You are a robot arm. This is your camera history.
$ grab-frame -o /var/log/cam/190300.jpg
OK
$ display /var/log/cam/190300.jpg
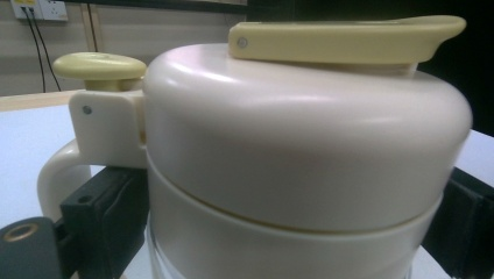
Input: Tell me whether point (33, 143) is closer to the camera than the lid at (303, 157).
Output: No
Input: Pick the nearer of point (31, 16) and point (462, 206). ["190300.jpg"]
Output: point (462, 206)
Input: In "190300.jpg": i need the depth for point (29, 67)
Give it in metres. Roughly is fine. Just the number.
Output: 1.09
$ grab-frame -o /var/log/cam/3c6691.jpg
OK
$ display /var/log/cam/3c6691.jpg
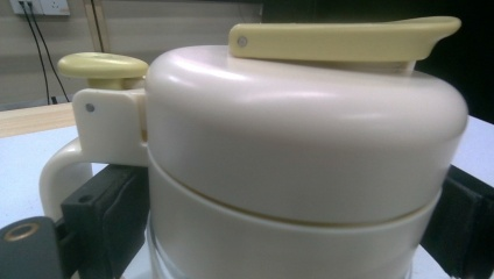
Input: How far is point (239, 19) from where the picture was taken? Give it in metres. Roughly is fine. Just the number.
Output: 1.46
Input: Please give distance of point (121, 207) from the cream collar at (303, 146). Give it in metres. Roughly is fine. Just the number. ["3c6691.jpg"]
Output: 0.05
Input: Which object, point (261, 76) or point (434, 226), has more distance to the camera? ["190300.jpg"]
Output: point (434, 226)
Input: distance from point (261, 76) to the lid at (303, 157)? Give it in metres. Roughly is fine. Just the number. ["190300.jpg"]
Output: 0.02
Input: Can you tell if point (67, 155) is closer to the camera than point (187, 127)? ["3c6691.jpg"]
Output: No
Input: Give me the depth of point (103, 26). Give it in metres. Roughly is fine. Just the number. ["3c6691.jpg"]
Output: 1.12
